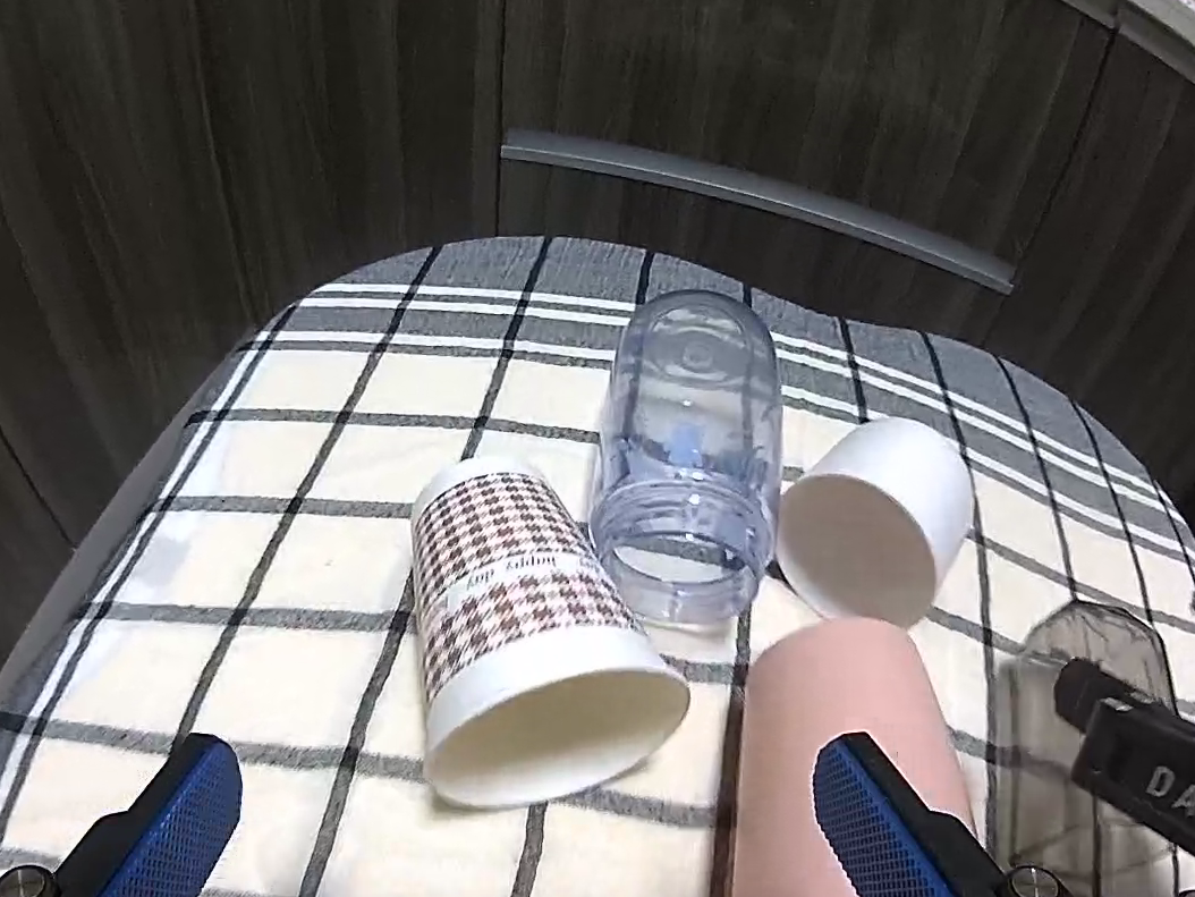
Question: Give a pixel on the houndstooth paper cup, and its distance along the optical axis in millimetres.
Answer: (536, 646), 165 millimeters

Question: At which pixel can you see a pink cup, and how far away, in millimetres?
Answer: (819, 708), 173 millimeters

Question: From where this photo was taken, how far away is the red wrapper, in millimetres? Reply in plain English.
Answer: I don't see the red wrapper anywhere in the frame.

